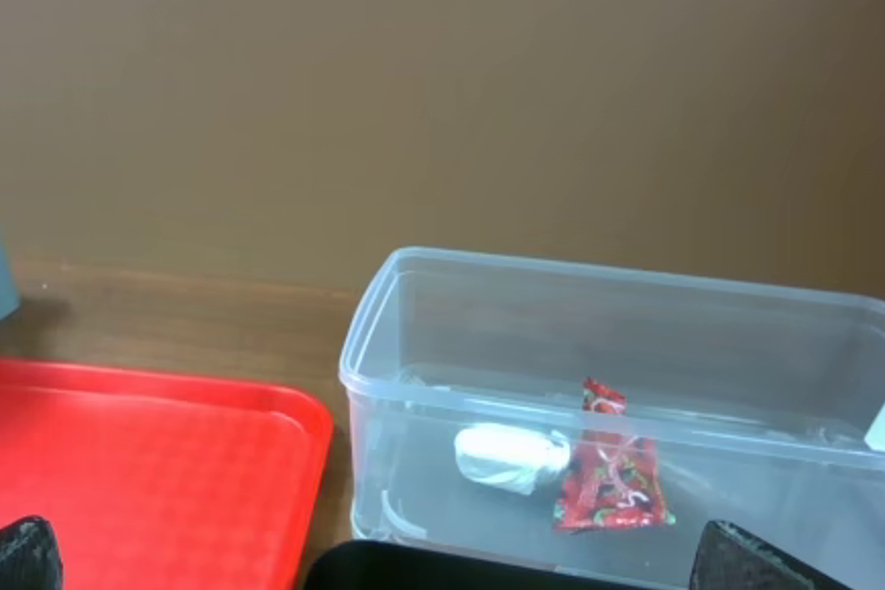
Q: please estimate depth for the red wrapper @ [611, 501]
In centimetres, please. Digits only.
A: 29.6
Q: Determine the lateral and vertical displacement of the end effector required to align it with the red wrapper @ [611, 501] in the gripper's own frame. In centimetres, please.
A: right by 10.5; down by 13.0
